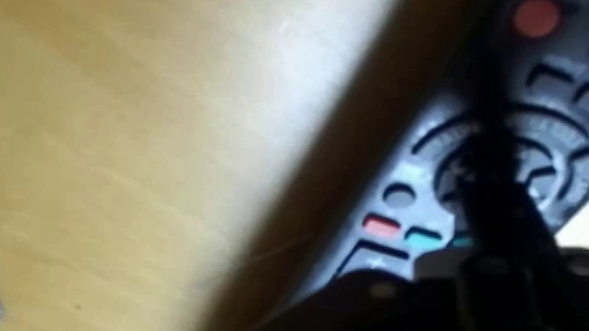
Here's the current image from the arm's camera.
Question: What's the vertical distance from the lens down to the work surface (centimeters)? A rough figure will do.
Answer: 14 cm

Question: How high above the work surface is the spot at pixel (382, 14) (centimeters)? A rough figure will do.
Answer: 0 cm

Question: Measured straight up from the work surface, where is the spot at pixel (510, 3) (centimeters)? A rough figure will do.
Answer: 2 cm

